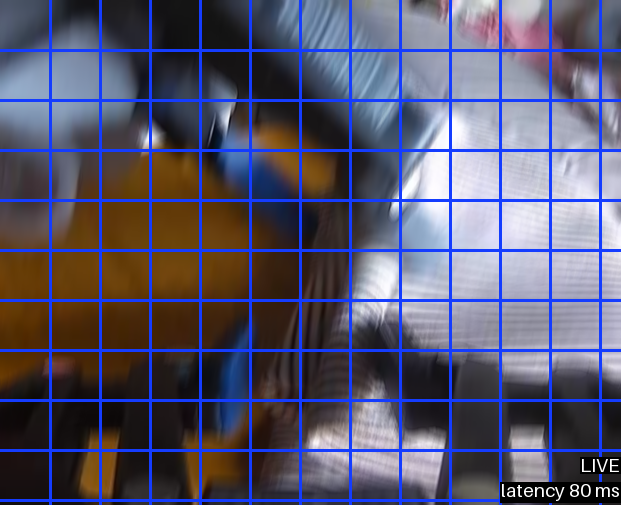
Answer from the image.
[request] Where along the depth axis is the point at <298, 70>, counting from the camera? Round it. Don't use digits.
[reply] twelve centimetres
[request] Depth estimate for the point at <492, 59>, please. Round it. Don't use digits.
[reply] one hundred five centimetres
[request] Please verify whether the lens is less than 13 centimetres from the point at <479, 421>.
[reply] yes
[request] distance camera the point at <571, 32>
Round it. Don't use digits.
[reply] one hundred nineteen centimetres
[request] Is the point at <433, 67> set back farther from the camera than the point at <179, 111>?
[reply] yes
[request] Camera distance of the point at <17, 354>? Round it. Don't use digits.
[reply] nineteen centimetres
